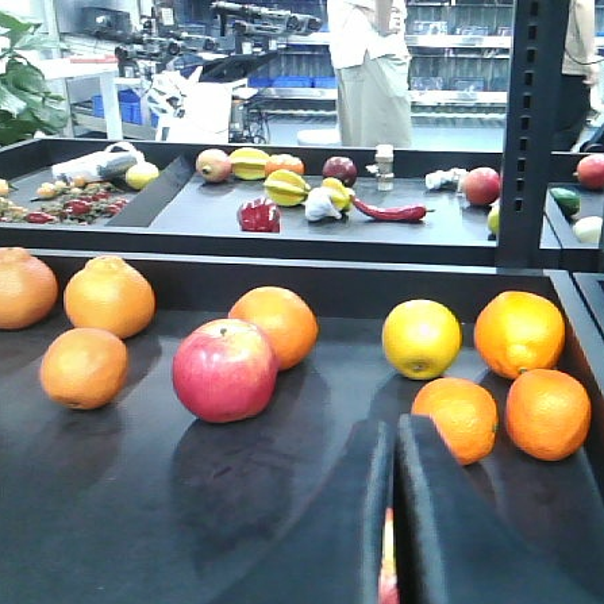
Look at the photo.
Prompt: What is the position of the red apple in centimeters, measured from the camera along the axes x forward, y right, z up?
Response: (58.7, -14.5, -6.1)

